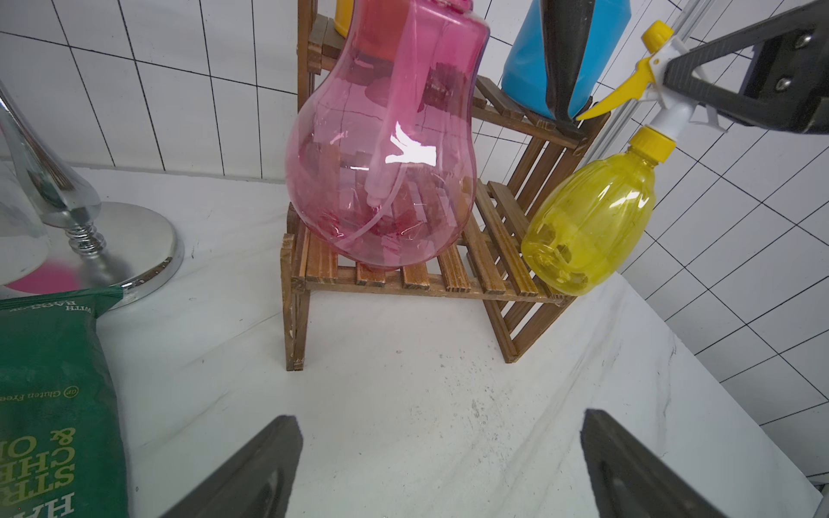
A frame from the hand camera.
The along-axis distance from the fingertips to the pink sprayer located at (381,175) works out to 129 mm.
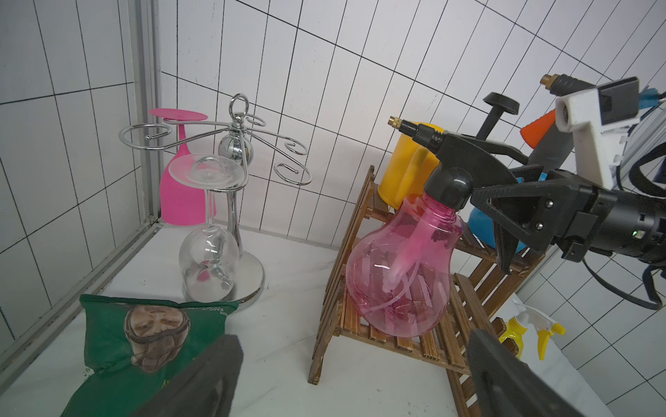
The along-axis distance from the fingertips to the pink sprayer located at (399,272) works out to 156 mm.
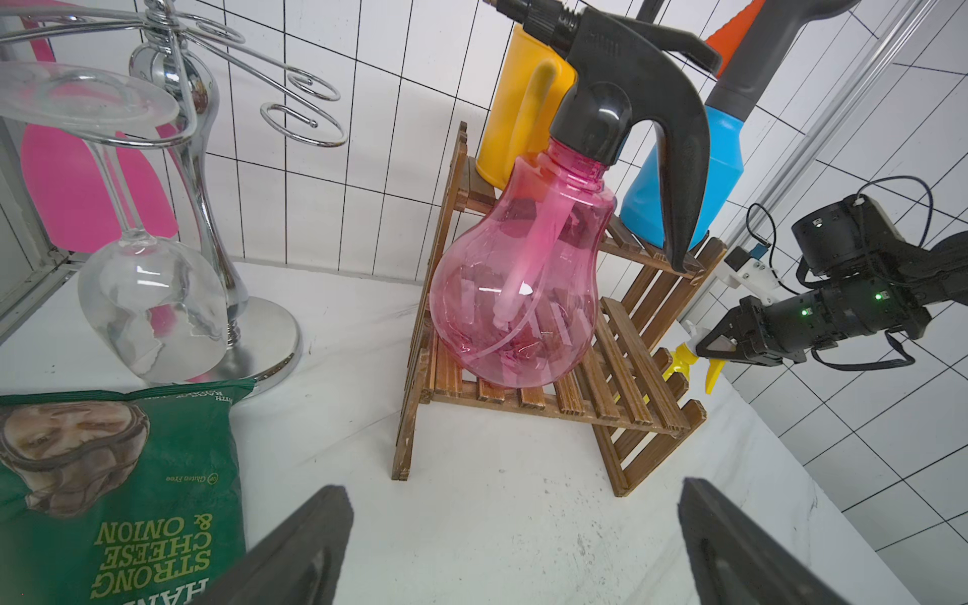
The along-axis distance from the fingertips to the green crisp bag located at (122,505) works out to 87 mm.
